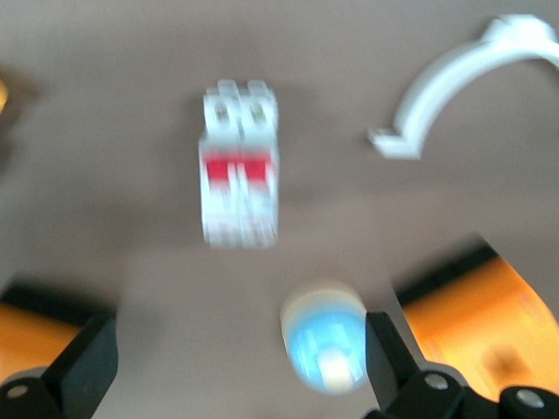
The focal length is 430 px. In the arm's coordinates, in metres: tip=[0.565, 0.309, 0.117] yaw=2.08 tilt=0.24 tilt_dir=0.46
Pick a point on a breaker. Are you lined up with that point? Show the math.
Breaker: at (238, 146)
Spot straight below the gripper: (252, 197)
Gap right in the picture ≈ -0.004 m
Gap up in the picture ≈ 0.053 m
Picture right, in the arm's axes = (cos(yaw), sin(yaw)) = (cos(2.08), sin(2.08)) = (-0.487, 0.873)
Picture up, in the arm's axes = (-sin(yaw), cos(yaw)) = (-0.873, -0.487)
Move = gap right * picture right + gap up * picture up = -0.004 * (-0.487, 0.873) + 0.053 * (-0.873, -0.487) = (-0.044, -0.029) m
Goal = tip + move = (0.565, 0.309) + (-0.044, -0.029) = (0.521, 0.280) m
Distance to move = sqrt((-0.044)^2 + (-0.029)^2) = 0.053 m
Lined up (within 0.02 m)? 0.053 >= 0.02, so no
